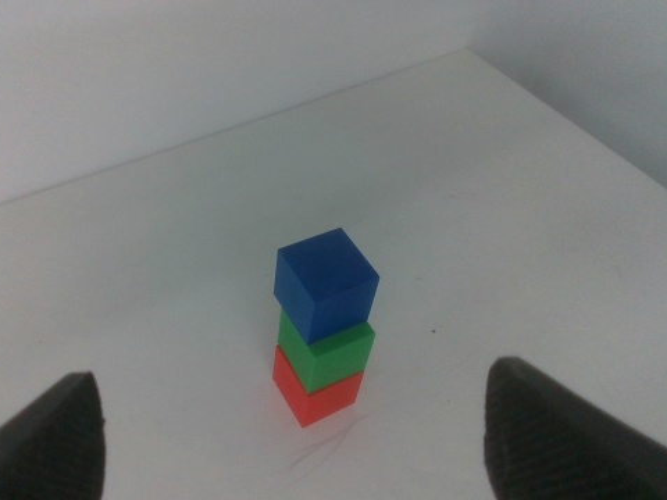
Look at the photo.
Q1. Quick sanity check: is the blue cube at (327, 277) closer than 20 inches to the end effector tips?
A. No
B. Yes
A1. B.

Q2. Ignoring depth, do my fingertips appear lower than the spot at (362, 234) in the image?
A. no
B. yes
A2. B.

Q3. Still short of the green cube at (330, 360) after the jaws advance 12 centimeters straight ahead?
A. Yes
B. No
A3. A.

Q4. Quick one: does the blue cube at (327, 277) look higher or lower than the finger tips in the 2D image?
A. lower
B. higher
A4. B.

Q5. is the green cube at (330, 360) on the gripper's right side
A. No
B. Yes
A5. B.

